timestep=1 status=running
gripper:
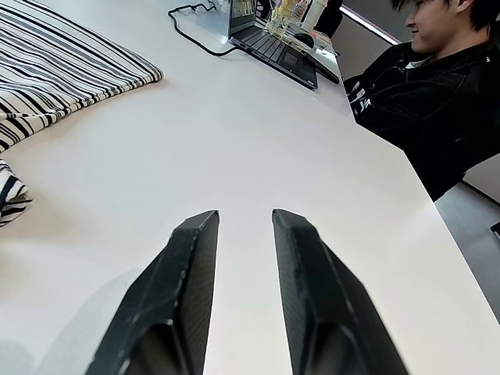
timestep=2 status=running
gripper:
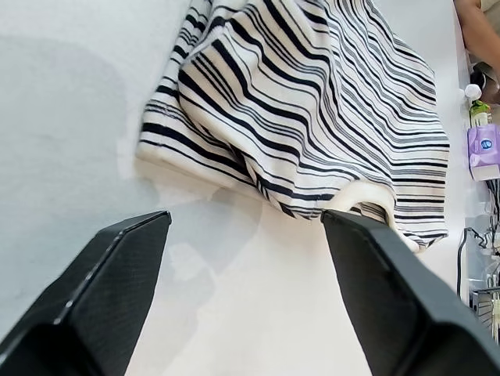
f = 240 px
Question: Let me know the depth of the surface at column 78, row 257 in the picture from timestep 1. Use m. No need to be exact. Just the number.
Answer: 0.14

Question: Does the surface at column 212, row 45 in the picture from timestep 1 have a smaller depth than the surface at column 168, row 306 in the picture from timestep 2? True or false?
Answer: false

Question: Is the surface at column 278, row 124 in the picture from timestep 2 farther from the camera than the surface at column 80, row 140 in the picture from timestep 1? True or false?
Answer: false

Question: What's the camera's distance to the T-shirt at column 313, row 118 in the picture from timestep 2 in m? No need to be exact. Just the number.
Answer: 0.15

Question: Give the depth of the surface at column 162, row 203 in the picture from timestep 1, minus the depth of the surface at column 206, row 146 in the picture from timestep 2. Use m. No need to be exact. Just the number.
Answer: 0.08

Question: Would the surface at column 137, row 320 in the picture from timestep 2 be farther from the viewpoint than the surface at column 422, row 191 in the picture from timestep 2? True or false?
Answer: false

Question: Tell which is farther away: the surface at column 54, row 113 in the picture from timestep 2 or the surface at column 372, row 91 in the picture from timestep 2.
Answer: surface at column 372, row 91 in the picture from timestep 2

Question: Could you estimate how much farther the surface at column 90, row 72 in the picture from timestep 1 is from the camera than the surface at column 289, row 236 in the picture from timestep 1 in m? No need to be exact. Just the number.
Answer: 0.18

